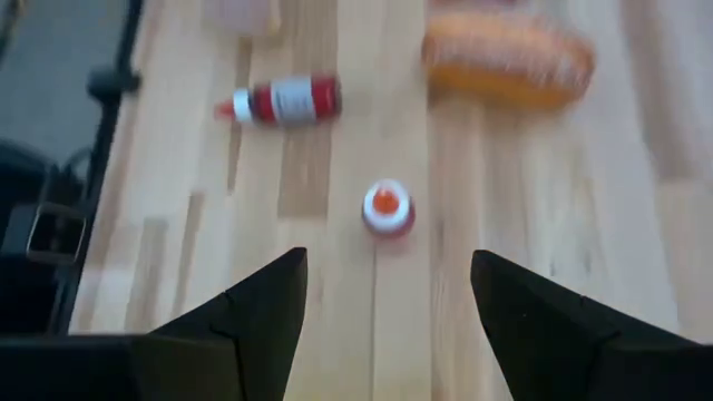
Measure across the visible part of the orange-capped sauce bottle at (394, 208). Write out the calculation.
True size ≈ 3.0 cm
Endpoints: (362, 208), (413, 208)
Apparent size = 413 − 362 = 51 px
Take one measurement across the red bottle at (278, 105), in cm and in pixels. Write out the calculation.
True size ≈ 3.8 cm
Endpoints: (277, 80), (279, 124)
Apparent size = √((279 − 277)² + (124 − 80)²) = 44 px
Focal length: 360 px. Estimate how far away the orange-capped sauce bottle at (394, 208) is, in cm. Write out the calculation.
Distance from the camera = focal length × true size / apparent size = 360 × 3.0 / 51 = 21.2 cm
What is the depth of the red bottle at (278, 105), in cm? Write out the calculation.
Distance from the camera = focal length × true size / apparent size = 360 × 3.8 / 44 = 31.1 cm
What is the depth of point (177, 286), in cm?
31.8
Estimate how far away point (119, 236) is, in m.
0.340
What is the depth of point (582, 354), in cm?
6.1
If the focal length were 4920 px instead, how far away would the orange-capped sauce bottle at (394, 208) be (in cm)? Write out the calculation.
Distance from the camera = focal length × true size / apparent size = 4920 × 3.0 / 51 = 289.4 cm
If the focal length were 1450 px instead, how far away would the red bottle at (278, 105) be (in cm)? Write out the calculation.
Distance from the camera = focal length × true size / apparent size = 1450 × 3.8 / 44 = 125.2 cm
